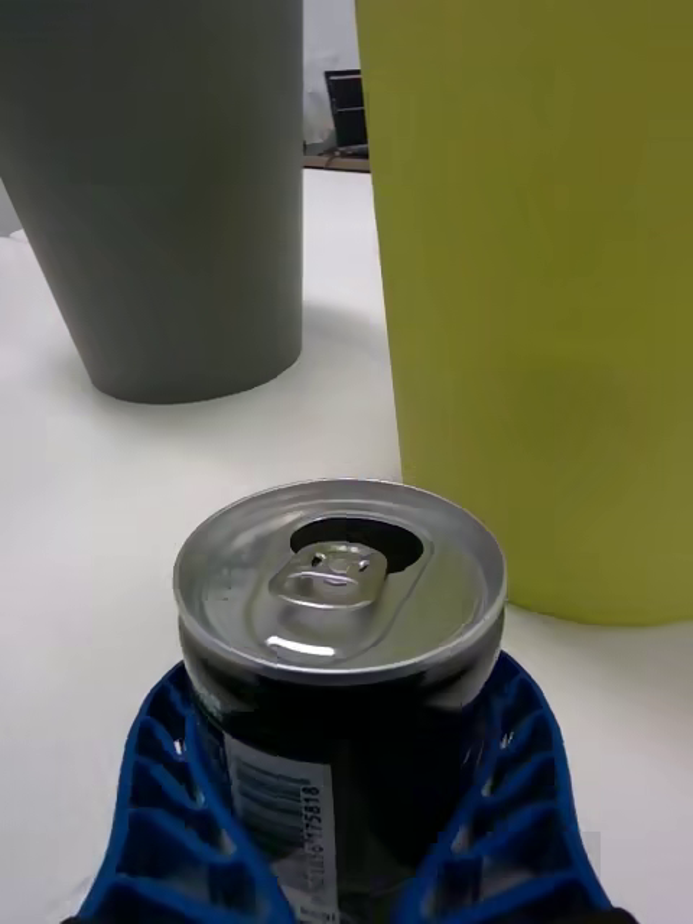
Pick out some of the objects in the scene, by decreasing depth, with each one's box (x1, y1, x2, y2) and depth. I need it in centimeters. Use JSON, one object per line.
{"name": "gray cup", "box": [0, 0, 302, 403], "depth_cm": 27.4}
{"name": "yellow-green cup", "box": [358, 0, 693, 624], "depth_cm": 12.6}

